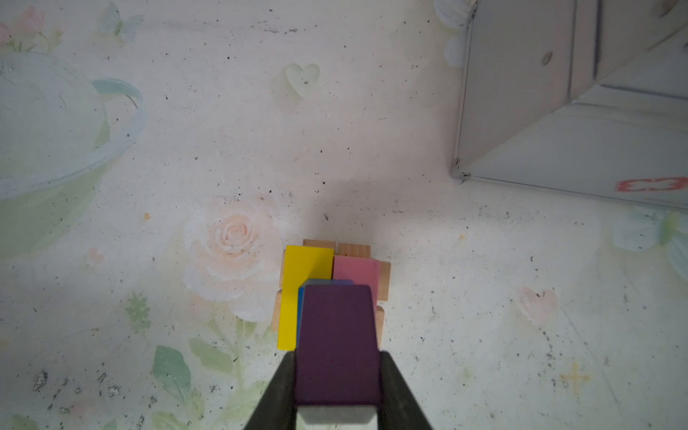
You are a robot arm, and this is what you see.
Query: Not the length, the width: how wide is the dark purple block at (338, 354)?
(A) 0.029m
(B) 0.057m
Result: (A) 0.029m
